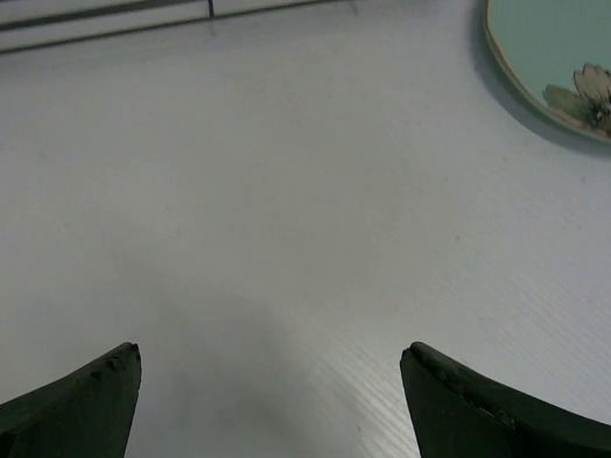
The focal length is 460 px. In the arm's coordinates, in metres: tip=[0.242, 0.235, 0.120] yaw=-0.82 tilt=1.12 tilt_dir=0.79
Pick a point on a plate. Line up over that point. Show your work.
Plate: at (569, 51)
Going straight down, the gripper lands at: (291, 379)
Gap right in the picture ≈ 0.195 m
Gap up in the picture ≈ 0.215 m
Picture right, in the arm's axes = (cos(yaw), sin(yaw)) = (cos(-0.82), sin(-0.82)) = (0.682, -0.731)
Picture up, in the arm's axes = (-sin(yaw), cos(yaw)) = (0.731, 0.682)
Move = gap right × picture right + gap up × picture up = 0.195 × (0.682, -0.731) + 0.215 × (0.731, 0.682) = (0.290, 0.004) m
Goal = tip + move = (0.242, 0.235) + (0.290, 0.004) = (0.532, 0.239) m
Length of the move = √(0.290² + 0.004²) = 0.290 m
Lined up before the move (within 0.02 m)? 0.290 ≥ 0.02, so no
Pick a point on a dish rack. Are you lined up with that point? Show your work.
Dish rack: at (35, 21)
Going straight down, the gripper lands at: (291, 379)
Gap right in the picture ≈ -0.179 m
Gap up in the picture ≈ 0.255 m
Picture right, in the arm's axes = (cos(yaw), sin(yaw)) = (cos(-0.82), sin(-0.82)) = (0.682, -0.731)
Picture up, in the arm's axes = (-sin(yaw), cos(yaw)) = (0.731, 0.682)
Move = gap right × picture right + gap up × picture up = -0.179 × (0.682, -0.731) + 0.255 × (0.731, 0.682) = (0.064, 0.305) m
Goal = tip + move = (0.242, 0.235) + (0.064, 0.305) = (0.306, 0.540) m
Length of the move = √(0.064² + 0.305²) = 0.312 m
Lined up (within 0.02 m)? 0.312 ≥ 0.02, so no
